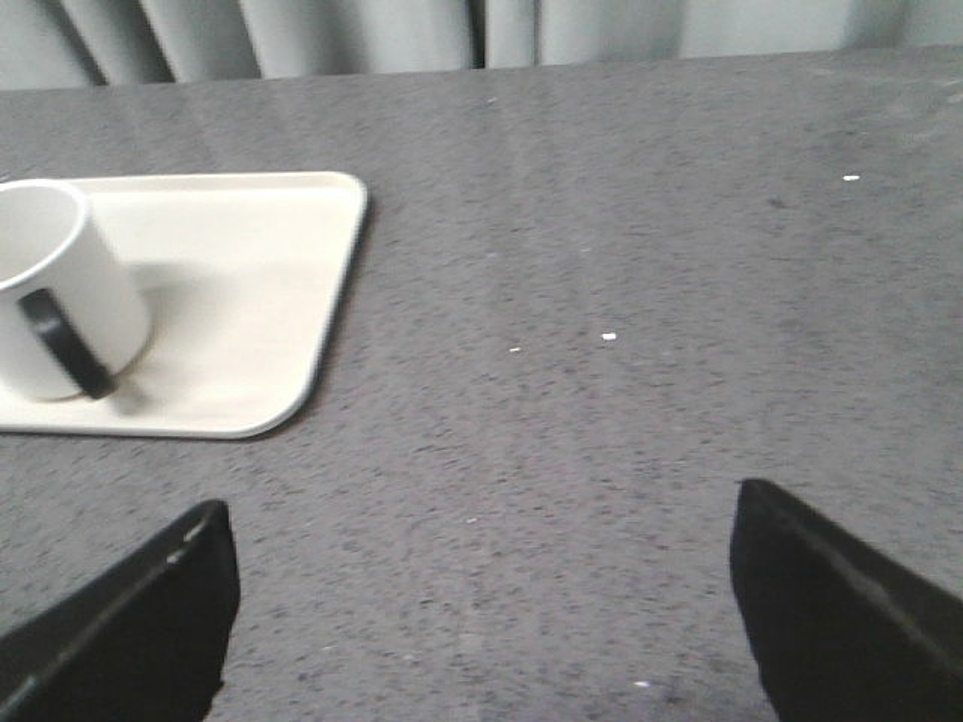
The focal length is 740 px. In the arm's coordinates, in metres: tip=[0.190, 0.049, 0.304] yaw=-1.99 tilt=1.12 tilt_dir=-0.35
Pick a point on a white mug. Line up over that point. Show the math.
White mug: at (75, 316)
Where the gripper would land: below the picture
Offset right in the picture: about -0.230 m
Offset up in the picture: about 0.216 m
Picture right, in the arm's axes = (cos(yaw), sin(yaw)) = (cos(-1.99), sin(-1.99)) = (-0.407, -0.913)
Picture up, in the arm's axes = (-sin(yaw), cos(yaw)) = (0.913, -0.407)
Move = offset right * picture right + offset up * picture up = -0.230 * (-0.407, -0.913) + 0.216 * (0.913, -0.407) = (0.291, 0.122) m
Target = tip + move = (0.190, 0.049) + (0.291, 0.122) = (0.481, 0.171) m
Distance to move = sqrt(0.291^2 + 0.122^2) = 0.316 m
Lined up already (within 0.02 m)? 0.316 >= 0.02, so no
